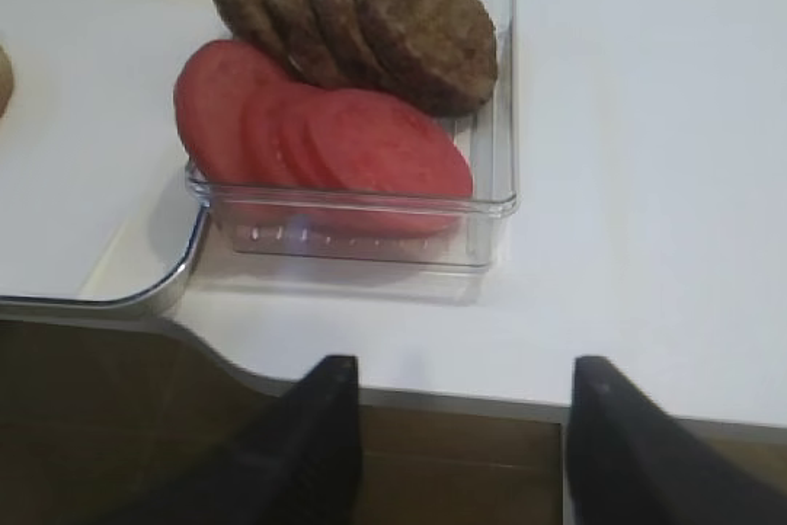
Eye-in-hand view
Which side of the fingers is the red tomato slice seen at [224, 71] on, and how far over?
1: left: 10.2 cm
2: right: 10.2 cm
1
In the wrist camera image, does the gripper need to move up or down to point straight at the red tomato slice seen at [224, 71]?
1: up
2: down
1
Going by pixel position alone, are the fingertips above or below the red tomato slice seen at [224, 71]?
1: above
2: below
2
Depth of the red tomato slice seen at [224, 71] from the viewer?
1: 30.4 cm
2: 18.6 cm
1
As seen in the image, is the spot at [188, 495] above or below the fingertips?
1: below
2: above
1
